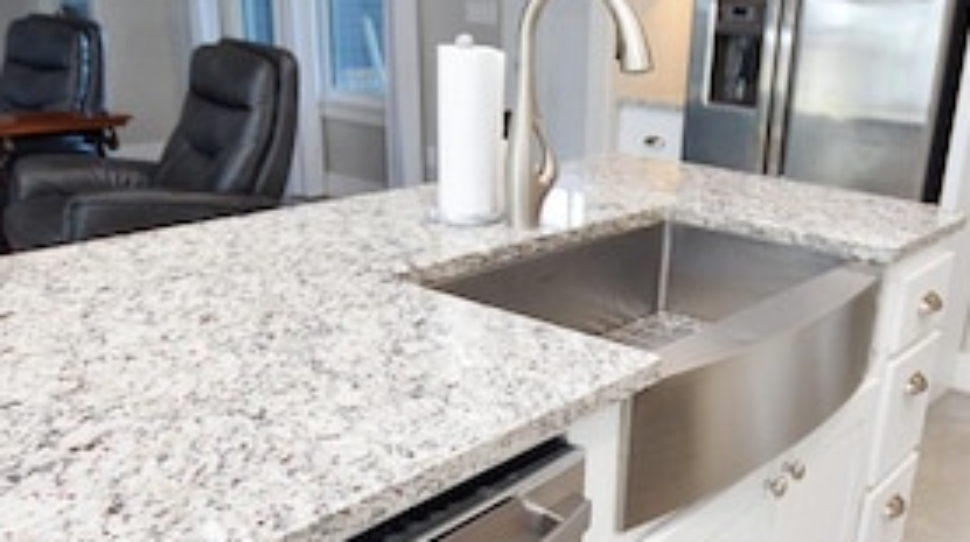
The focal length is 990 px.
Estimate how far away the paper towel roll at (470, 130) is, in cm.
163.3
